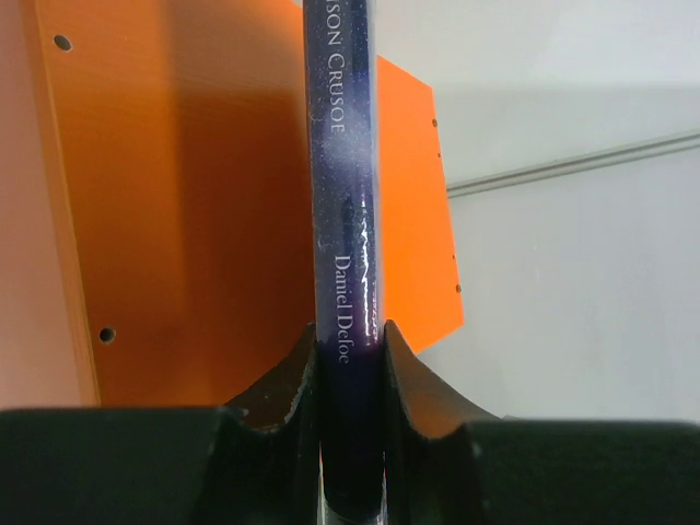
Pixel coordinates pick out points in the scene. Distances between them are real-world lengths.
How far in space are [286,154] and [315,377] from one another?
0.137 m

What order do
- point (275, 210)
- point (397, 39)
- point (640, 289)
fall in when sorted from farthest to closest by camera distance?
point (640, 289) > point (397, 39) > point (275, 210)

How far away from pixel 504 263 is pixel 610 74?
1.499 feet

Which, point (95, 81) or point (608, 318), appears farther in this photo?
point (608, 318)

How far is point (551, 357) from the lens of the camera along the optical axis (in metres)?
0.914

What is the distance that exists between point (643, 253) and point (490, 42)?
0.559 metres

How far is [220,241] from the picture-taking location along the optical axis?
0.167 meters

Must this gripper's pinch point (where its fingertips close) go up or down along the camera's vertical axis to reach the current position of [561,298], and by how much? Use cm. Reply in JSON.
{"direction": "down", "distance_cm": 5.4}

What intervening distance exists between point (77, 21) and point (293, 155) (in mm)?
96

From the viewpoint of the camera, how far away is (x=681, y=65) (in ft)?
1.991

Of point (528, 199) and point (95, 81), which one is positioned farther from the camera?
point (528, 199)

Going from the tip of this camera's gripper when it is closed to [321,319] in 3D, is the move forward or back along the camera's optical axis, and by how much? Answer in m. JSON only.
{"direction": "back", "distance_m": 0.038}

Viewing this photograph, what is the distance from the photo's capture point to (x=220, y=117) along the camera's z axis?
0.563ft

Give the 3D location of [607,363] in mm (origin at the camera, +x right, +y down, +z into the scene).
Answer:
(508, 201, 858)

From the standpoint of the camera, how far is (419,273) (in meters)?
0.353

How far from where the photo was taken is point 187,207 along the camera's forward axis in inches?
6.15

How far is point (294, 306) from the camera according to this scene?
0.197m

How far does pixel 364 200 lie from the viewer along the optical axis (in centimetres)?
10.9

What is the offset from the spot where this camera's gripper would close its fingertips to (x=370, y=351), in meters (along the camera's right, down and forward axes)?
(0.005, 0.004, -0.039)

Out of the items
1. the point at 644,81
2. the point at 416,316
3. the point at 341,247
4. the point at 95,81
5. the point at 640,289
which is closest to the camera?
the point at 341,247

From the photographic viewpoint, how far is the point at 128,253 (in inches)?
5.38

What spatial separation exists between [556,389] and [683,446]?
3.255 feet

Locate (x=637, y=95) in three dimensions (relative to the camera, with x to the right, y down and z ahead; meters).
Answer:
(0.458, -0.275, 0.691)

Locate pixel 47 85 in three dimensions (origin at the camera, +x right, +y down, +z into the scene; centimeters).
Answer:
(-8.9, -5.1, 12.2)

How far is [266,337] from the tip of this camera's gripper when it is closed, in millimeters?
50

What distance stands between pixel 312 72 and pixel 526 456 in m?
0.103
